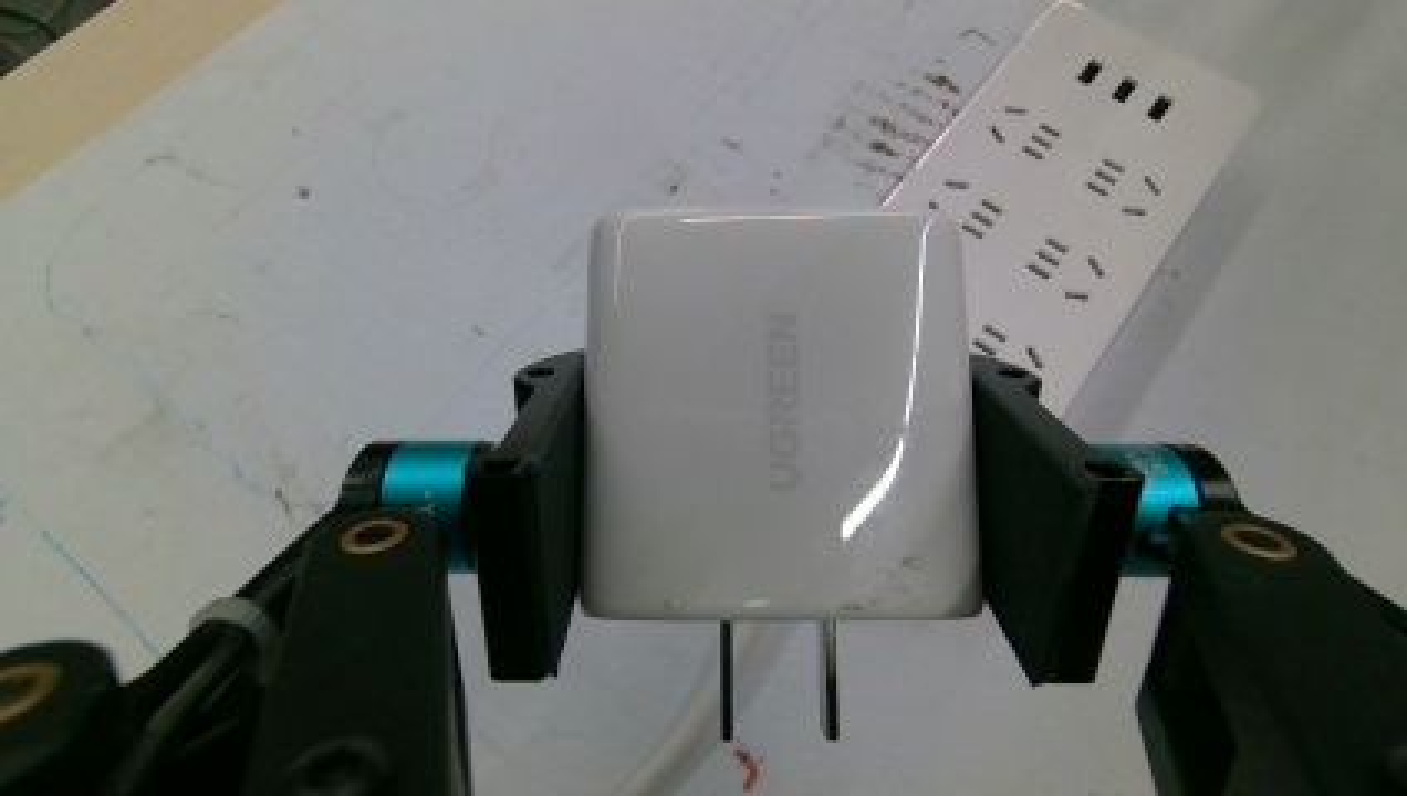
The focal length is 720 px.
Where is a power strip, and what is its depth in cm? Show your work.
Location: (1076, 157)
Edges: (957, 123), (1163, 258)
Size in pixels = sqrt((1163 - 957)^2 + (258 - 123)^2) = 246 px
True size: about 8.4 cm
Depth = focal length * true size / size in pixels = 720 * 8.4 / 246 = 24.6 cm
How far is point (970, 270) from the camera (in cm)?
23.8
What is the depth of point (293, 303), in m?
0.270
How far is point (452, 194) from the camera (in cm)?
28.7
